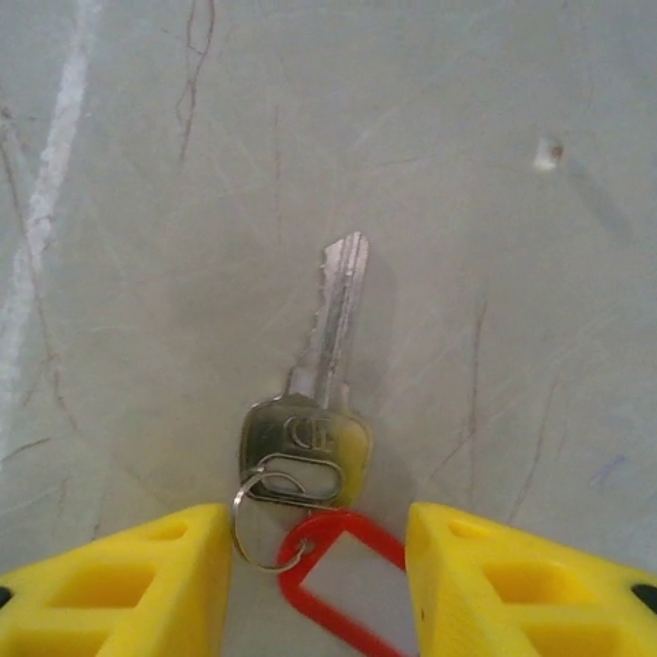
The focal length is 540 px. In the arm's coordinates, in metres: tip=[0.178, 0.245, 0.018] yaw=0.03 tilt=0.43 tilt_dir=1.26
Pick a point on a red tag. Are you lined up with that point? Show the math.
Red tag: at (346, 582)
Spot straight below the gripper: (309, 509)
Offset right in the picture ≈ 0.008 m
Offset up in the picture ≈ -0.015 m
Picture right, in the arm's axes = (cos(yaw), sin(yaw)) = (cos(0.03), sin(0.03)) = (1.000, 0.030)
Picture up, in the arm's axes = (-sin(yaw), cos(yaw)) = (-0.030, 1.000)
Move = offset right × picture right + offset up × picture up = 0.008 × (1.000, 0.030) + (-0.015) × (-0.030, 1.000) = (0.008, -0.015) m
New position = tip + move = (0.178, 0.245) + (0.008, -0.015) = (0.186, 0.230) m
Length of the move = √(0.008² + (-0.015)²) = 0.017 m
Lined up (within 0.02 m)? 0.017 < 0.02, so yes
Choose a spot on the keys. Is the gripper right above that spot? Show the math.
Keys: at (326, 359)
Spot straight below the gripper: (309, 509)
Offset right in the picture ≈ 0.004 m
Offset up in the picture ≈ 0.029 m
Picture right, in the arm's axes = (cos(yaw), sin(yaw)) = (cos(0.03), sin(0.03)) = (1.000, 0.030)
Picture up, in the arm's axes = (-sin(yaw), cos(yaw)) = (-0.030, 1.000)
Move = offset right × picture right + offset up × picture up = 0.004 × (1.000, 0.030) + 0.029 × (-0.030, 1.000) = (0.003, 0.029) m
New position = tip + move = (0.178, 0.245) + (0.003, 0.029) = (0.181, 0.274) m
Length of the move = √(0.003² + 0.029²) = 0.029 m
Lined up (within 0.02 m)? 0.029 ≥ 0.02, so no
